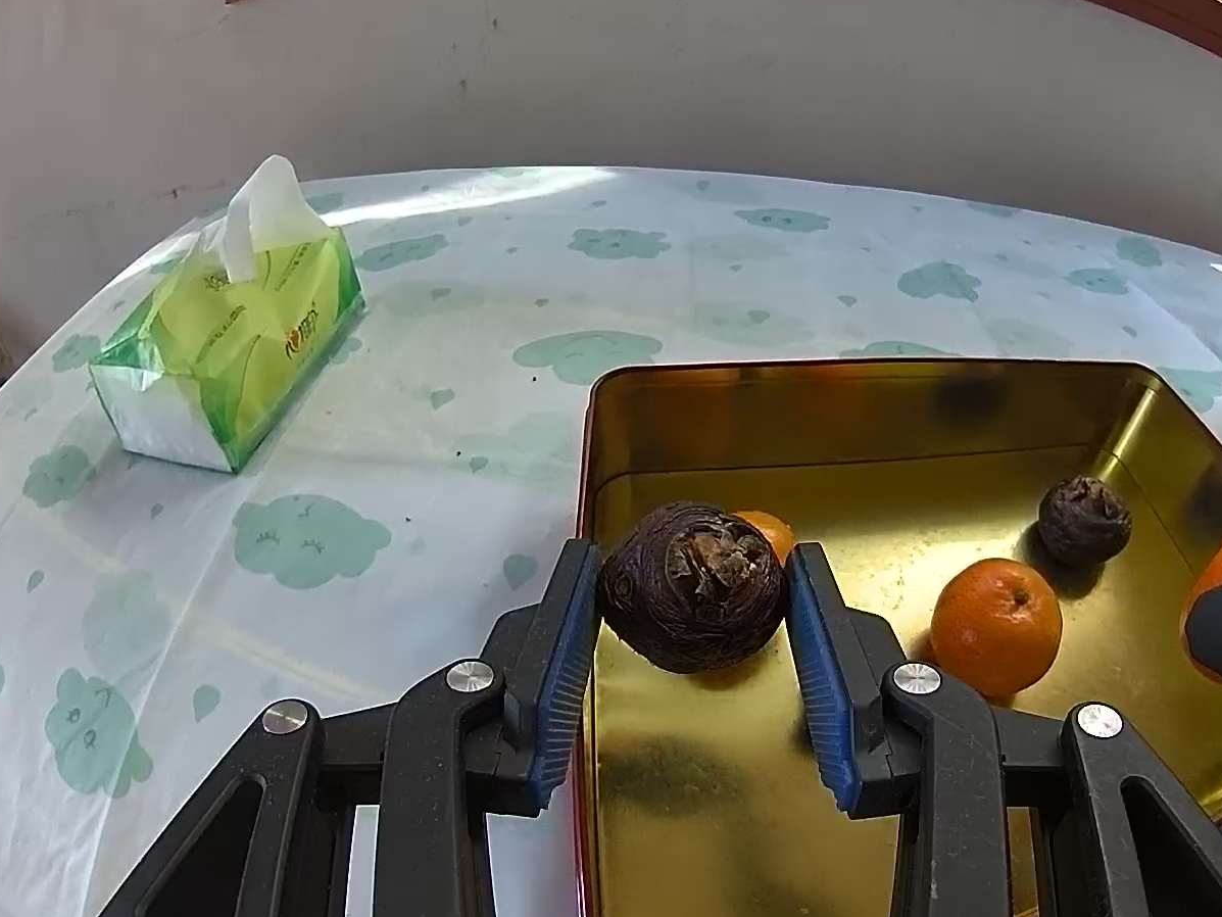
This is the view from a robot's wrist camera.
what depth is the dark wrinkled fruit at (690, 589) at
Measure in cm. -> 10.6 cm, roughly.
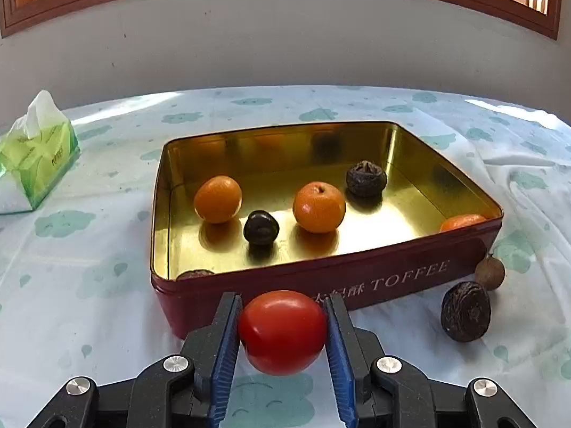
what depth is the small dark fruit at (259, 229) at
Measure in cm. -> 23.0 cm, roughly.
